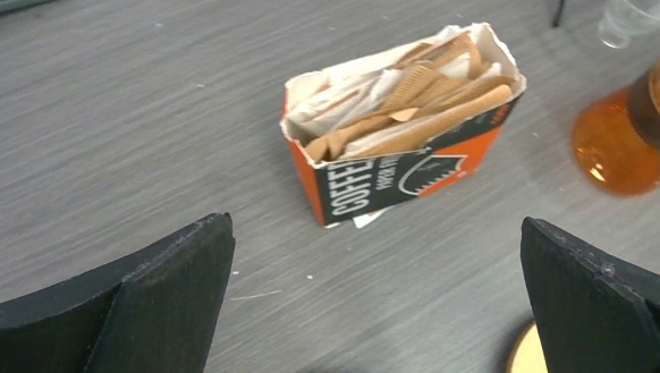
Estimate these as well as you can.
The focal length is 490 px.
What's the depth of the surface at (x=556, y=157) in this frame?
about 0.403 m
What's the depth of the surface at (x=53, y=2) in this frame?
about 0.455 m
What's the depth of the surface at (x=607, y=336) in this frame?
about 0.088 m
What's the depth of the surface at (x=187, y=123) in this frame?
about 0.419 m
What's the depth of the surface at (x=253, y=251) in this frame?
about 0.388 m
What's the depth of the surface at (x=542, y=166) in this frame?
about 0.401 m
